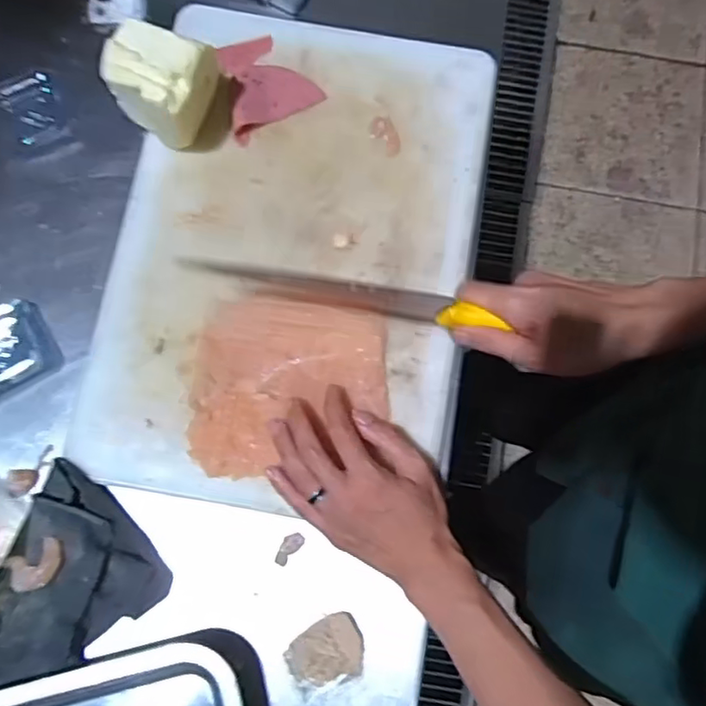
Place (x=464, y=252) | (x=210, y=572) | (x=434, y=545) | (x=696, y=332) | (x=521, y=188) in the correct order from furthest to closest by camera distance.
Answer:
(x=521, y=188) → (x=464, y=252) → (x=210, y=572) → (x=434, y=545) → (x=696, y=332)

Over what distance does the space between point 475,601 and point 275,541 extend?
0.167 m

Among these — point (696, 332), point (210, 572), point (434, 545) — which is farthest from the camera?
point (210, 572)

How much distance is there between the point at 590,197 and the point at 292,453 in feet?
4.353

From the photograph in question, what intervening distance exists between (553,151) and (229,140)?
1.226m

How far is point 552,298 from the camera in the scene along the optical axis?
43.0cm

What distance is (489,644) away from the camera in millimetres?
384

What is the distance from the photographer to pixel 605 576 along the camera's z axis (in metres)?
0.400

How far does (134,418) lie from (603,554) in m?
0.367

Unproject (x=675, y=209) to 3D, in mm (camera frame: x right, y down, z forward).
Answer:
(788, -349, 1531)

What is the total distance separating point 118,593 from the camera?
45.7 centimetres

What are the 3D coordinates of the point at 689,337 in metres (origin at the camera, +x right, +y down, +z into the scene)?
(0.214, -0.009, 0.393)

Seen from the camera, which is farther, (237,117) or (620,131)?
(620,131)

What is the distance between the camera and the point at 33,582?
0.443m

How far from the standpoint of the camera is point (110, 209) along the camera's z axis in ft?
1.812

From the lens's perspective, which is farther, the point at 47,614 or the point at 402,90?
the point at 402,90

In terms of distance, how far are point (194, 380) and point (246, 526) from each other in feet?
0.412

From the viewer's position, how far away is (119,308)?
1.703ft

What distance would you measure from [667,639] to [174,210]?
0.478 meters

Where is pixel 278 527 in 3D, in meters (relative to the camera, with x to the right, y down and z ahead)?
(-0.060, 0.141, 0.486)

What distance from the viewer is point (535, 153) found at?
1567 millimetres

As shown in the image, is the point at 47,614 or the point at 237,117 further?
the point at 237,117

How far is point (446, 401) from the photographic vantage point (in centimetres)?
50.8
